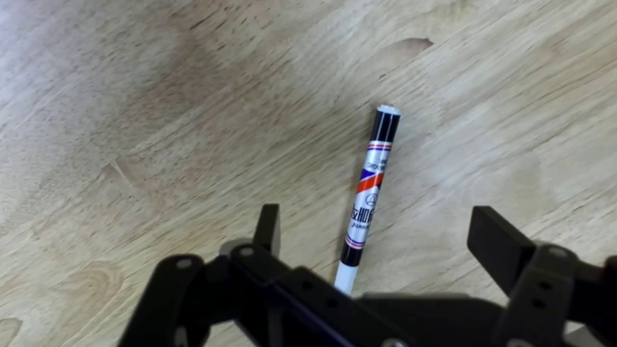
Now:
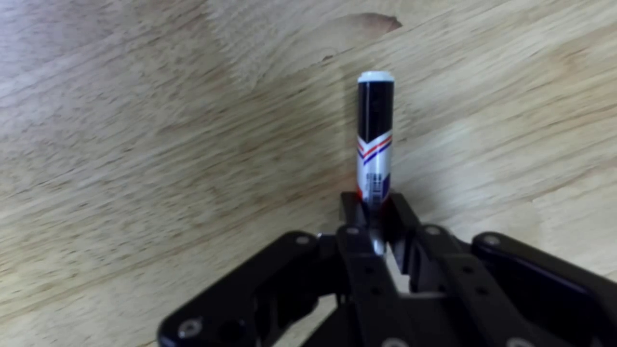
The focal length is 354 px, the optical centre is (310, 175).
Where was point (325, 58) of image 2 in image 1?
[380, 76]
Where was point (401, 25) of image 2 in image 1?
[432, 43]
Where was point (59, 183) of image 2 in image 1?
[206, 195]
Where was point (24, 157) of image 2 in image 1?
[179, 181]
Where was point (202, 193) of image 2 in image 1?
[306, 184]
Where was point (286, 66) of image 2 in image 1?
[353, 87]
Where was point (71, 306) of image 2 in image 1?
hidden
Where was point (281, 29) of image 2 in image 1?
[346, 61]
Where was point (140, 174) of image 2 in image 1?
[261, 179]
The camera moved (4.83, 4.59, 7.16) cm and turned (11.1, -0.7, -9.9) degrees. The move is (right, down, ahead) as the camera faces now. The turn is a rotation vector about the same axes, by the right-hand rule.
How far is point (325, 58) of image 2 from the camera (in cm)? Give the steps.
Same point in image 1: (380, 76)
Lens distortion: small
Without the rotation = (380, 76) rotated by (-11.1, 0.7, 9.9) degrees = (392, 160)
Shift in y = 160 - 58 = 102 px
Pixels from centre = 160 - 175 = -15 px
Depth = (focal length × move down - pixels from centre × move ahead) / shift = (354 × 4.59 - (-15) × 7.16) / 102 = (1624.86 - (-107.4)) / 102 = 1732.26 / 102 = 17.0 cm
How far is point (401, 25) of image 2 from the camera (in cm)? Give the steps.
Same point in image 1: (432, 43)
Lens distortion: small
Without the rotation = (432, 43) rotated by (-11.1, 0.7, 9.9) degrees = (446, 138)
Shift in y = 138 - 25 = 113 px
Pixels from centre = 138 - 175 = -37 px
Depth = (focal length × move down - pixels from centre × move ahead) / shift = (354 × 4.59 - (-37) × 7.16) / 113 = (1624.86 - (-264.92)) / 113 = 1889.78 / 113 = 16.7 cm
